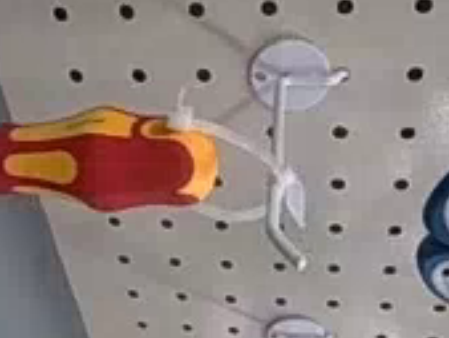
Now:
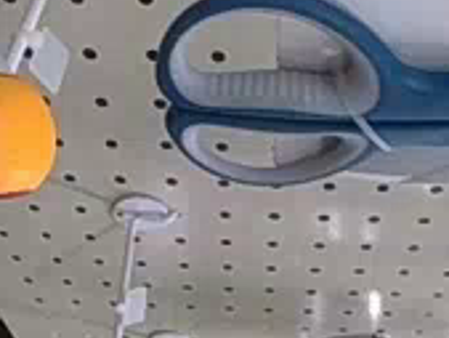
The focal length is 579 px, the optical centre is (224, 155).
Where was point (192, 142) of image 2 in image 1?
[440, 275]
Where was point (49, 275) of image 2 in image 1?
out of view
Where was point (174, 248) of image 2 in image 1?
out of view
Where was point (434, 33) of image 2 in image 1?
out of view
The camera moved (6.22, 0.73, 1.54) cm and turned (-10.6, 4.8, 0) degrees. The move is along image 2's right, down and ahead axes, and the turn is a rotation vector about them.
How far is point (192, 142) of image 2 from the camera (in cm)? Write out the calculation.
Same point in image 1: (440, 275)
Lens distortion: small
Without the rotation = (440, 275) rotated by (10.6, -4.8, 0) degrees = (382, 164)
Shift in x = 382 − 192 = 190 px
Pixels from centre = 382 − 224 = 158 px
Depth = (focal length × move right − pixels from centre × move ahead) / shift = (579 × 6.22 − 158 × 1.54) / 190 = (3601.38 − 243.32) / 190 = 3358.06 / 190 = 17.7 cm
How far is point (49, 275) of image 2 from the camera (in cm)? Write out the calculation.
Same point in image 1: out of view, so can't triangulate
Depth ≈ 40.6 cm
